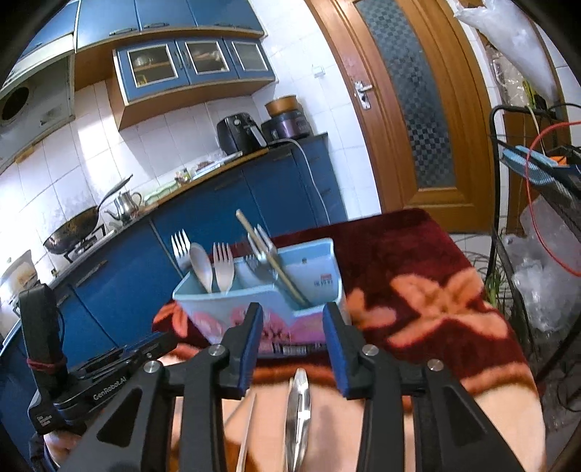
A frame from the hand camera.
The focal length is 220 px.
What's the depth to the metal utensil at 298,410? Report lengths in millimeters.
173 mm
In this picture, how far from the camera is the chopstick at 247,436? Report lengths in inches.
6.3 in
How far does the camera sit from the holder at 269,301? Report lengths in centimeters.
19.6 cm
